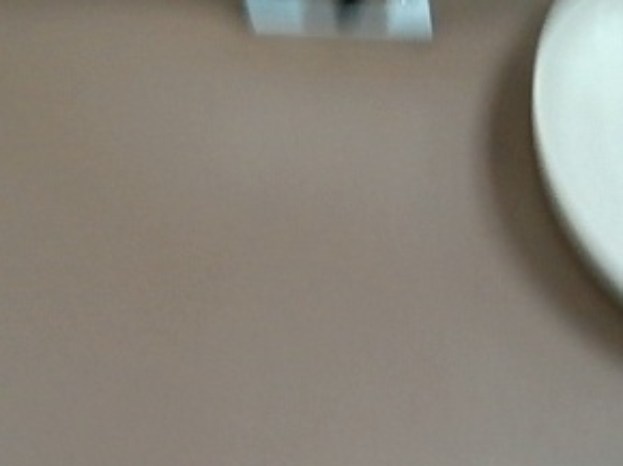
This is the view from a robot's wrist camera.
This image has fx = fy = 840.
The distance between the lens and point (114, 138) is 0.313 m.
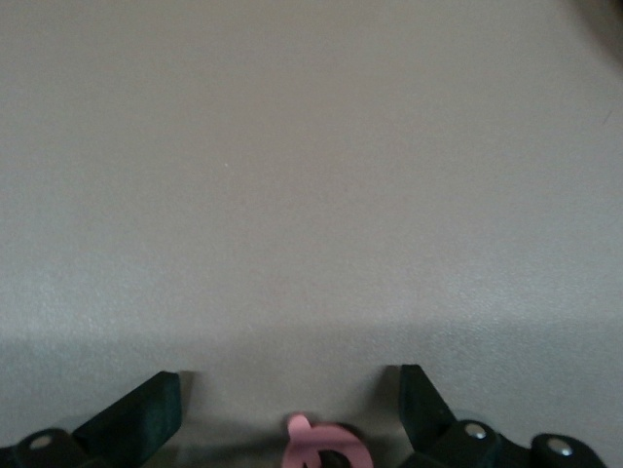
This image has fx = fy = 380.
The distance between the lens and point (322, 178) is 0.164 m.
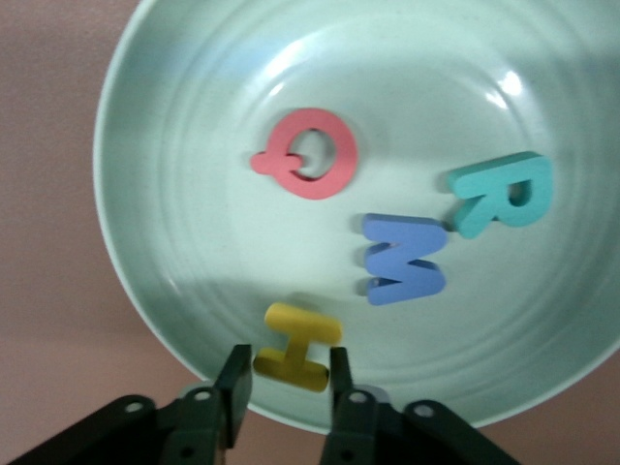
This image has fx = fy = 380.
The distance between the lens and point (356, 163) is 0.138 m.
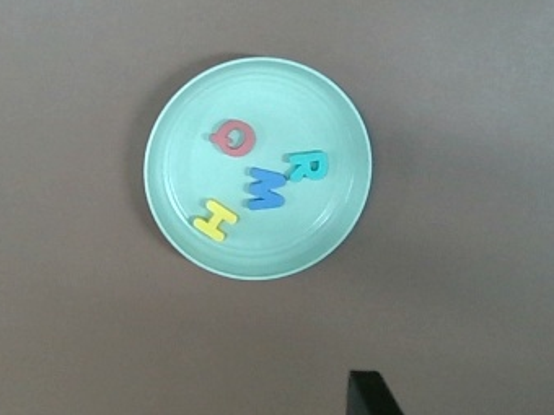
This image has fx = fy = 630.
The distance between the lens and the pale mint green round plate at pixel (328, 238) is 0.588 m.
